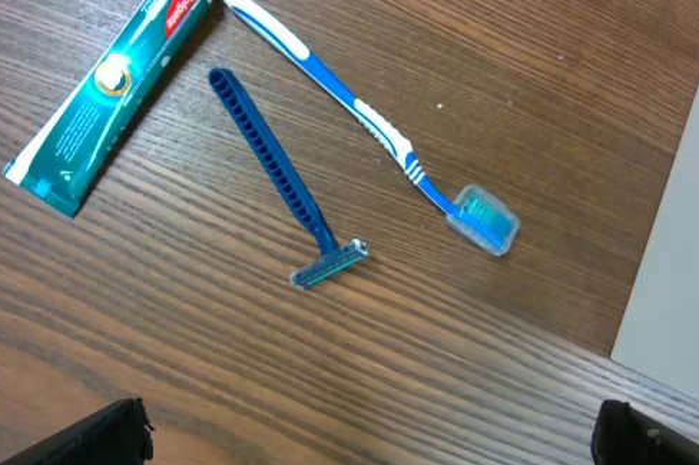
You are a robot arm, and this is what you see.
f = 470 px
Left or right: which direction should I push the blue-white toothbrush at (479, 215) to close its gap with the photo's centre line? Left.
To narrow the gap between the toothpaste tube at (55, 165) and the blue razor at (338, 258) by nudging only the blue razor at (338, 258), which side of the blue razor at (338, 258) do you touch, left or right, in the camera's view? Right.
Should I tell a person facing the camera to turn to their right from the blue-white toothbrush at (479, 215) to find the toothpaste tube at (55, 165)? Yes.
